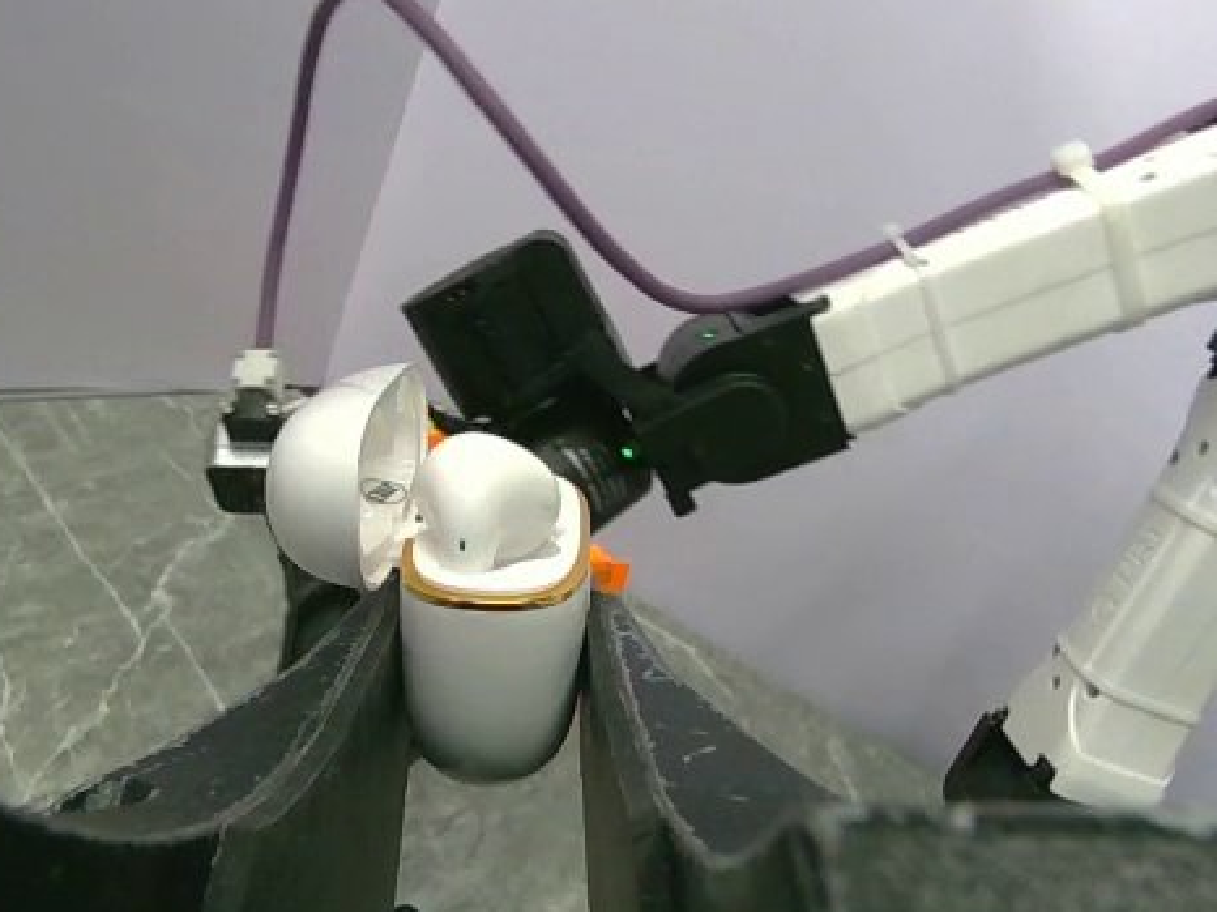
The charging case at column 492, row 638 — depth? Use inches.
About 4.5 inches.
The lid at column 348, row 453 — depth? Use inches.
About 4.9 inches.
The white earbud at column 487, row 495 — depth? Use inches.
About 4.6 inches.
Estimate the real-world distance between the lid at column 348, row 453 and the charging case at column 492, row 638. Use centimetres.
About 2.9 centimetres.
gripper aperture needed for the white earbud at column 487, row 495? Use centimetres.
About 1.7 centimetres.
